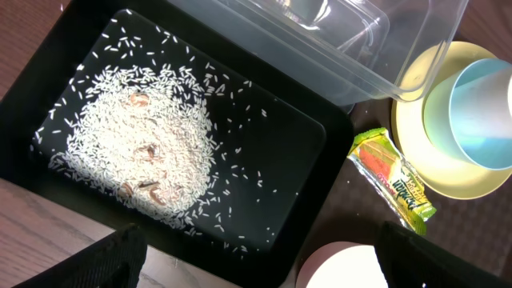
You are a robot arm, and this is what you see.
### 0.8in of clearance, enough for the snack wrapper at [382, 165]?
No.

